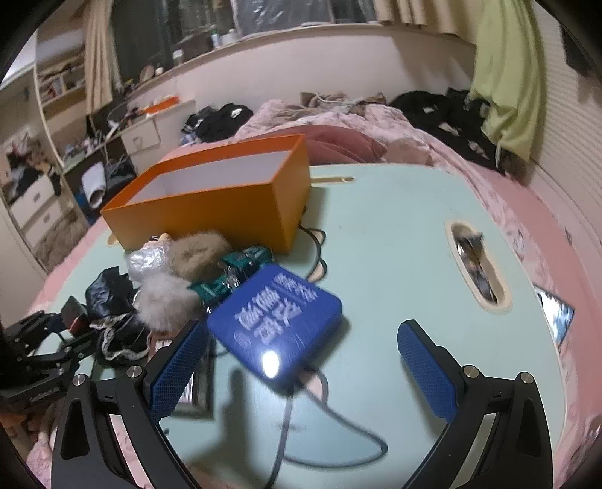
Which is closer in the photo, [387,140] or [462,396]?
[462,396]

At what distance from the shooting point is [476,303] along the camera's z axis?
0.422ft

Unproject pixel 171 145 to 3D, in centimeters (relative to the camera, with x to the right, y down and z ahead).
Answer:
(-79.2, -67.0, 113.1)

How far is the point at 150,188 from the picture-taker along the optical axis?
0.913ft

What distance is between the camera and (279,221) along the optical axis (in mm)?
168

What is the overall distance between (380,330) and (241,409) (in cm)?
9.6

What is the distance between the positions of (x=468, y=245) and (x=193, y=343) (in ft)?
0.712

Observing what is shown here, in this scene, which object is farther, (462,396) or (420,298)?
(420,298)

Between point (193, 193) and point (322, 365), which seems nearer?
point (322, 365)

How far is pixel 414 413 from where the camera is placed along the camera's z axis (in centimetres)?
9.1

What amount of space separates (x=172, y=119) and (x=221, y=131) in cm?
37.1

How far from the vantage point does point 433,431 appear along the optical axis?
0.263ft

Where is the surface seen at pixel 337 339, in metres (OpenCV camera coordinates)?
(0.022, 0.050, 0.133)

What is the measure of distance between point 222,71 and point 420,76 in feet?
3.781

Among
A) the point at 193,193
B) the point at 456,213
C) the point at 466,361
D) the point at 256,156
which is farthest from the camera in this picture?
the point at 256,156

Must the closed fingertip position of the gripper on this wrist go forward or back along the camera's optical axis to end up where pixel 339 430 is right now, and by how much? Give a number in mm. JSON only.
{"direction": "back", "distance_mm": 37}

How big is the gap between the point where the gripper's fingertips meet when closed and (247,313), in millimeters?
32

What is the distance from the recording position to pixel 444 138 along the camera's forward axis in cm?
77.6

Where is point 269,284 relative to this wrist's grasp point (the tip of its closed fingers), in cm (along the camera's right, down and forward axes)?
(-2.1, -1.9, 1.5)

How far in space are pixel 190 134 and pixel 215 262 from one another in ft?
4.617

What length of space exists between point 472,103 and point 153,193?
1.170 metres

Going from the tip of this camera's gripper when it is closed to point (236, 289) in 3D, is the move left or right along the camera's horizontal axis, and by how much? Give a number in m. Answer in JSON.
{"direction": "left", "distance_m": 0.046}

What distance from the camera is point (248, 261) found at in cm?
16.0

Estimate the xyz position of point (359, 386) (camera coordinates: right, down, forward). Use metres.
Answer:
(0.031, 0.071, 0.110)

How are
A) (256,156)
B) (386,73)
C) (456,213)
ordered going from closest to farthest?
(456,213)
(256,156)
(386,73)

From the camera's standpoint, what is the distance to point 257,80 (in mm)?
1057

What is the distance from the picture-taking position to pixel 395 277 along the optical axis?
6.31 inches
